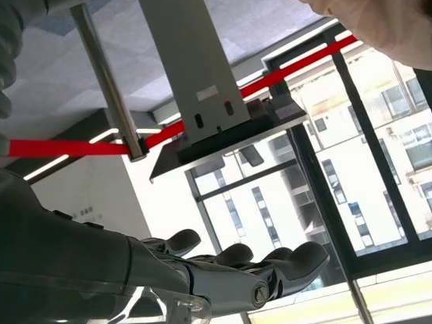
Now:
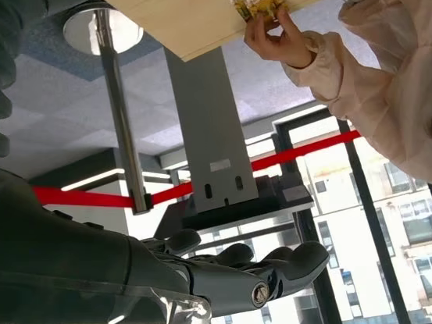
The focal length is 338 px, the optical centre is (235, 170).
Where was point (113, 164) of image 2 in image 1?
[106, 124]
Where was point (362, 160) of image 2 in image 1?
[360, 90]
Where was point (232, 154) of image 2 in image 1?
[218, 81]
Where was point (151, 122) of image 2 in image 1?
[137, 74]
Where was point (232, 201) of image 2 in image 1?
[224, 127]
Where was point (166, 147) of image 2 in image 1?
[157, 101]
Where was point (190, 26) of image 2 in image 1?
out of view
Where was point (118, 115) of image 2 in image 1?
[96, 62]
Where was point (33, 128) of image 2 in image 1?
[17, 97]
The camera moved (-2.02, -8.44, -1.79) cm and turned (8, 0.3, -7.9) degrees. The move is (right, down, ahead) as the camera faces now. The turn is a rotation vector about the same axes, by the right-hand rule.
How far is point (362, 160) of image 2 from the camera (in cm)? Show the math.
Same point in image 1: (360, 90)
Lens distortion: small
Without the rotation = (360, 90) rotated by (-8, -0.3, 7.9) degrees = (362, 156)
Shift in y = 156 - 160 = -4 px, too small to triangulate
Depth ~ 334.3 cm
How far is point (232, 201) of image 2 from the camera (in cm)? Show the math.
Same point in image 1: (224, 127)
Lens distortion: small
Without the rotation = (224, 127) rotated by (-8, -0.3, 7.9) degrees = (225, 173)
Shift in y = 173 - 201 = -28 px
Pixels from centre = 173 - 170 = 3 px
Depth = (focal length * move down - pixels from centre * move ahead) / shift = (338 * (-8.44) - 3 * (-1.79)) / (-28) = (-2852.72 - (-5.37)) / (-28) = -2847.35 / (-28) = 101.7 cm
